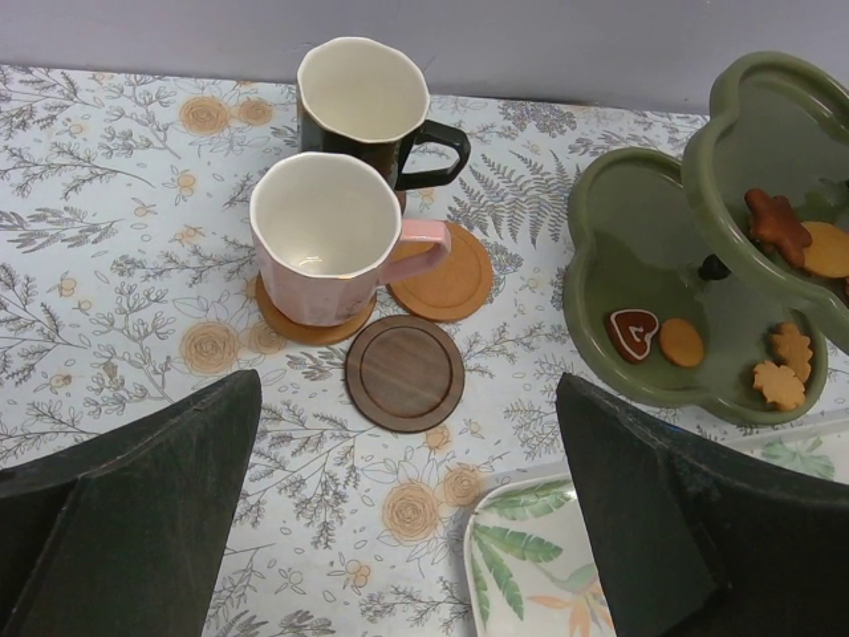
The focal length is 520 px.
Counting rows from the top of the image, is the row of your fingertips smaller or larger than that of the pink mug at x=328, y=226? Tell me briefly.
The row number is larger for the fingertips.
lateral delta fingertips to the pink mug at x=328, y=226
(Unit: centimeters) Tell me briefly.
Roughly 5.8 cm to the left.
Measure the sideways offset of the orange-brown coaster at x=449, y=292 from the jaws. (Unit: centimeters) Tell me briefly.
Should be 2.8 cm to the right.
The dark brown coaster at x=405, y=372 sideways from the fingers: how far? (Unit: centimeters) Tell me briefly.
About 0.6 cm to the left, I think.
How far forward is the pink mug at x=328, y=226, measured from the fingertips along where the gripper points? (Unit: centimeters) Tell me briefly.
Around 19.5 cm to go.
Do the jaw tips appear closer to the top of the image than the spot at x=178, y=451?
Yes.
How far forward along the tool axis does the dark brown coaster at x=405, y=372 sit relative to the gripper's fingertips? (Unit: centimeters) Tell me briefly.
Around 13.7 cm forward.
